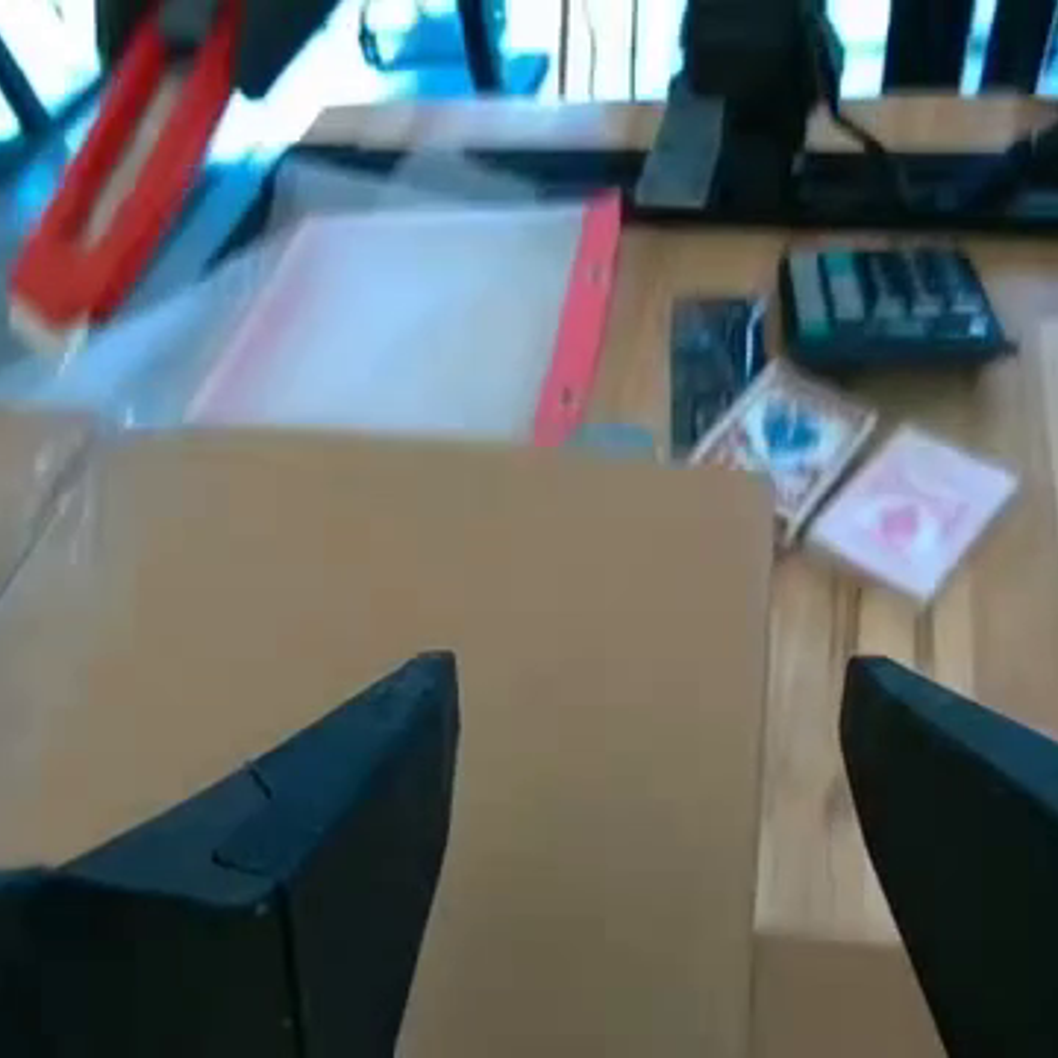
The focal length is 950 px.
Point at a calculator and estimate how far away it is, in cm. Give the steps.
Pixel: (883, 307)
Opposite edges: (783, 316), (985, 299)
Size in the image = √((985 - 783)² + (316 - 299)²) = 203 px
True size ≈ 11.7 cm
Depth = focal length · true size / size in the image = 950 · 11.7 / 203 = 54.8 cm
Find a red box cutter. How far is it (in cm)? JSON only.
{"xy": [77, 268], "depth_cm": 19.9}
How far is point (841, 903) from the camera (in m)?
0.380
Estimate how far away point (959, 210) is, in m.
0.620
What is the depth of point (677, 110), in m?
0.728
